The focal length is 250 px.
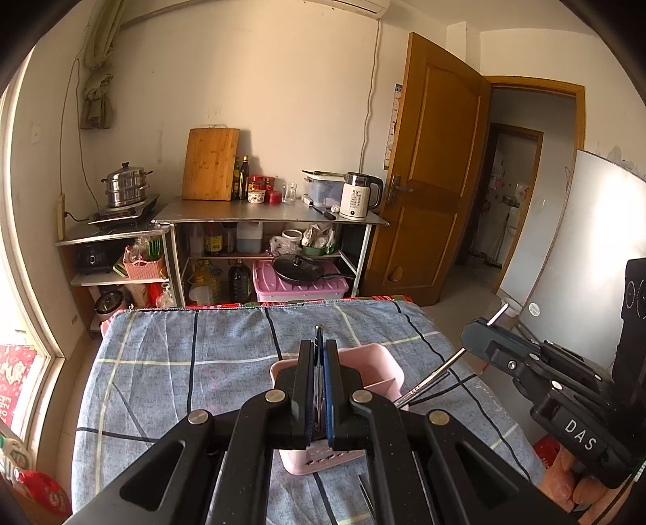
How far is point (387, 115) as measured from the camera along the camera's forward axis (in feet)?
4.586

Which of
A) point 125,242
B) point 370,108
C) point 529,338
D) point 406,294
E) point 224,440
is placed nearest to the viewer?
point 224,440

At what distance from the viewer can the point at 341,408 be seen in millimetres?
76

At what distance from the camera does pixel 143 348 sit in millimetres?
382

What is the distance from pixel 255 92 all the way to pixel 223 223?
836 millimetres

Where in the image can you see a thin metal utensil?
[318, 343]

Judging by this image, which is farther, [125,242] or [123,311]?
[125,242]

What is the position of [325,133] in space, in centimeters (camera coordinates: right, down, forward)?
(3.2, -94.5, 136.8)

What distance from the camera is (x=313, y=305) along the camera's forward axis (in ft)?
1.921

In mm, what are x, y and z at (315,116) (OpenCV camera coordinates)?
(-29, -1033, 1293)

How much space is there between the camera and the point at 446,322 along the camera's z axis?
1.834m

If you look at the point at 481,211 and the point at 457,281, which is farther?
the point at 481,211

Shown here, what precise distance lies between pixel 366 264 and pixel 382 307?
3.171ft

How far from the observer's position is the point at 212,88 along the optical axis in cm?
101.1

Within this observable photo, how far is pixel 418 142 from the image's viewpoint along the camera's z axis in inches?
47.17

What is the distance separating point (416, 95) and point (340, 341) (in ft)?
4.561

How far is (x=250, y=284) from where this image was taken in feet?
5.148

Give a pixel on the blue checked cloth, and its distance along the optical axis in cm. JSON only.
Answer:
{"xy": [181, 363], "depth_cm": 38.1}

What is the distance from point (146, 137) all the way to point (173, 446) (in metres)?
1.661
